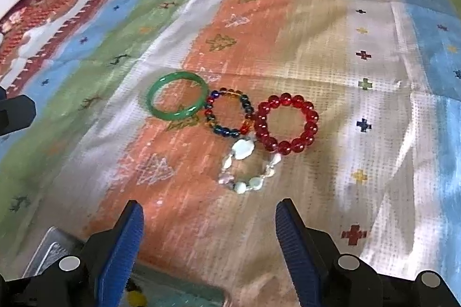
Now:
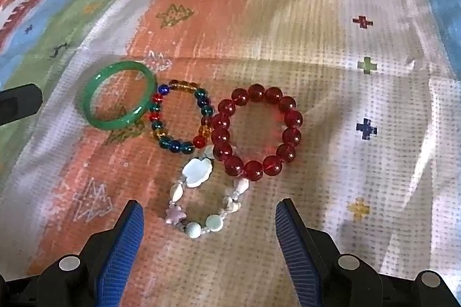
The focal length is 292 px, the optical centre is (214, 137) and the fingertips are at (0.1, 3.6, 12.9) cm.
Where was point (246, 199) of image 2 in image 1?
[279, 168]
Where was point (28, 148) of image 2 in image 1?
[92, 130]
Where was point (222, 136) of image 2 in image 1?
[262, 125]
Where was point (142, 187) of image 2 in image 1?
[198, 160]
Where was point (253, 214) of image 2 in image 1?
[284, 178]
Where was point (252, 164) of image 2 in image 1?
[284, 143]
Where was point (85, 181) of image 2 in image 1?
[148, 155]
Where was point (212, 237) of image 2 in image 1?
[253, 193]
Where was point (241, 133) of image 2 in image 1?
[274, 124]
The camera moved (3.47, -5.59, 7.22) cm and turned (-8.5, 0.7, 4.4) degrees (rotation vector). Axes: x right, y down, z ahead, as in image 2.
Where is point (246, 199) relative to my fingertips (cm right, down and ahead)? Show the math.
Same point in image 1: (279, 168)
Lens distortion: small
Corrected for the turn = (279, 168) rotated by (8.5, -0.7, -4.4) degrees = (276, 120)
Shift in y = 120 - 199 = -79 px
Pixels from centre = 120 - 137 = -17 px
Depth = (focal length * move down - pixels from centre * move ahead) / shift = (292 * (-5.59) - (-17) * 7.22) / (-79) = (-1632.28 - (-122.74)) / (-79) = -1509.54 / (-79) = 19.1 cm
Right of the camera = (x - centre x) * depth / focal length = (246 - 214) * 19.1 / 292 = 2.1 cm
Down from the camera = (y - centre y) * depth / focal length = (199 - 137) * 19.1 / 292 = 4.1 cm
From the fingertips = (right, down, depth) - fingertips = (2.1, 4.1, 19.1) - (0.1, 3.6, 12.9) = (2.0, 0.5, 6.2) cm
Is that point where the fingertips would close? no
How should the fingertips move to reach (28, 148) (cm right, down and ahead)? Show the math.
Same point in image 1: (92, 130)
Lens distortion: too large to triangulate
Depth by eye ≈ 24.9 cm
Right of the camera ≈ -18.6 cm
Down from the camera ≈ 1.1 cm
From the fingertips = (right, down, depth) - fingertips = (-18.6, 1.1, 24.9) - (0.1, 3.6, 12.9) = (-18.7, -2.5, 12.0) cm
Is that point where the fingertips would close? no
